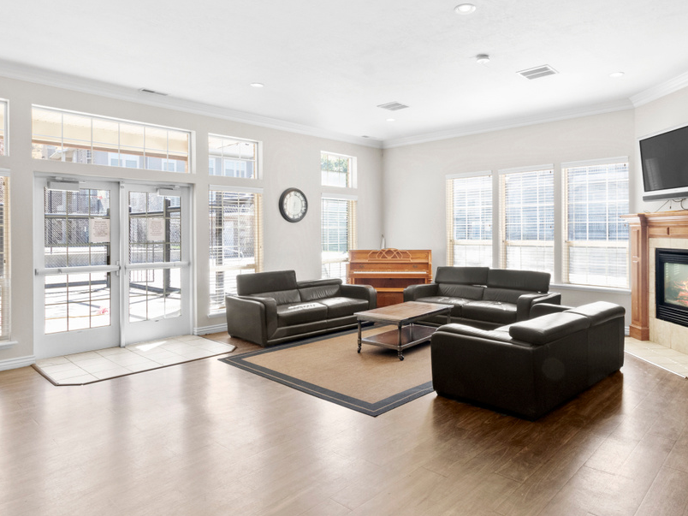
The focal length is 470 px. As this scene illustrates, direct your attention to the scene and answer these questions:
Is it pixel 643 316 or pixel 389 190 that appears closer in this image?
pixel 643 316

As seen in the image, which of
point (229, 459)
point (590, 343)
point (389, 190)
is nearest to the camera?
point (229, 459)

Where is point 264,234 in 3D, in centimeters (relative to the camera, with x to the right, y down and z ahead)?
(-115, -36, 710)

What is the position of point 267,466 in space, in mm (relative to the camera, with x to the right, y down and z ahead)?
(-438, 1211, 2856)

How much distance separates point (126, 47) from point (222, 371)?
3138mm

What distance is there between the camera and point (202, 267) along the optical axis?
6.48 m

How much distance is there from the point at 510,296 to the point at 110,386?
4.77m

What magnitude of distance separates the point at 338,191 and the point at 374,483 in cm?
598

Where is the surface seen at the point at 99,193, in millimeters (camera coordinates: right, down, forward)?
(-2834, -757, 5737)

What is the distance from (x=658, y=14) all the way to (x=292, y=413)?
4.17 m

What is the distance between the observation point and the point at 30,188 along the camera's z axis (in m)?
5.12

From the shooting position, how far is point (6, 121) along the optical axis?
4995mm

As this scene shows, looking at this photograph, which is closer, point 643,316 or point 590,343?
point 590,343

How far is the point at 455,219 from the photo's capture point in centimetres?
779

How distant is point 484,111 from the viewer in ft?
21.2

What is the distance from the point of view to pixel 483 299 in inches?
260

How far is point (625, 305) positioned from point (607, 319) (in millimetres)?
2267

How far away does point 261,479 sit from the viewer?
2.71 metres

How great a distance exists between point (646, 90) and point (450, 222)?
3378 mm

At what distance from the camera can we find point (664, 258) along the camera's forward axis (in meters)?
5.27

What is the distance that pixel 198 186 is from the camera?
6.39 meters

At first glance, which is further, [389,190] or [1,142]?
[389,190]

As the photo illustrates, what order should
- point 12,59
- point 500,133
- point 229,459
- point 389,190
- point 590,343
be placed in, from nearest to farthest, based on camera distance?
point 229,459, point 590,343, point 12,59, point 500,133, point 389,190
